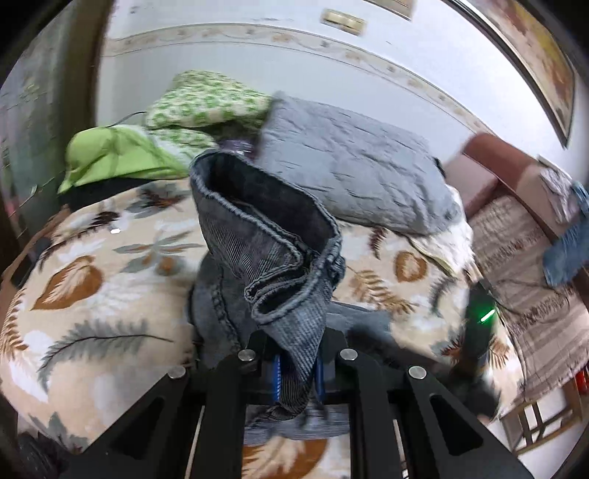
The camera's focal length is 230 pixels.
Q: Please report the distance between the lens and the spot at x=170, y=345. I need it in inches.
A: 9.8 in
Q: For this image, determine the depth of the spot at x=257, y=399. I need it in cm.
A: 6.7 cm
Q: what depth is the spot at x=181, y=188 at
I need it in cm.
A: 52.6 cm
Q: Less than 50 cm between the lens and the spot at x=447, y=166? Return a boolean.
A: false
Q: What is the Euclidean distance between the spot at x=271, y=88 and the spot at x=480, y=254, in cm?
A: 105.0 cm
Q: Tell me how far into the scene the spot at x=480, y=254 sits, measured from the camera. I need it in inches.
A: 25.2 in
